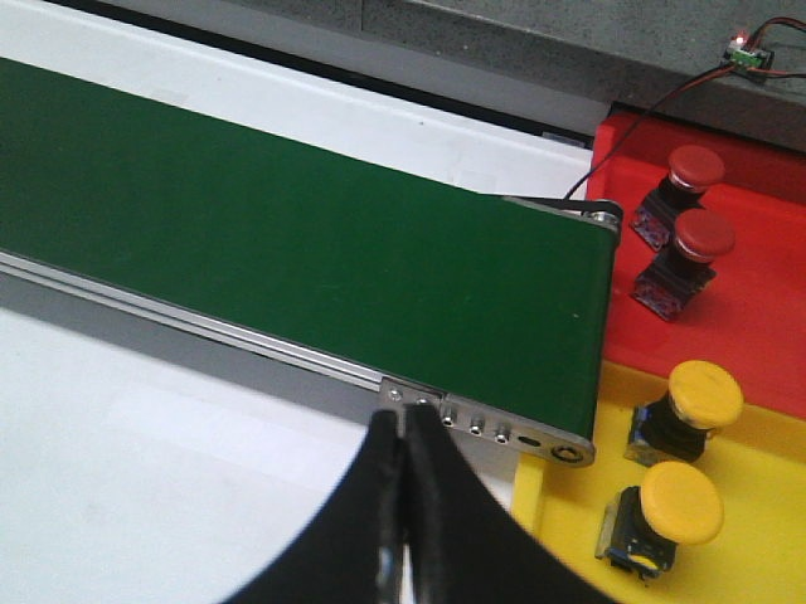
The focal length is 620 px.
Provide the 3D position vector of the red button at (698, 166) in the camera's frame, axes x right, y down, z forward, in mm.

205, -83, 428

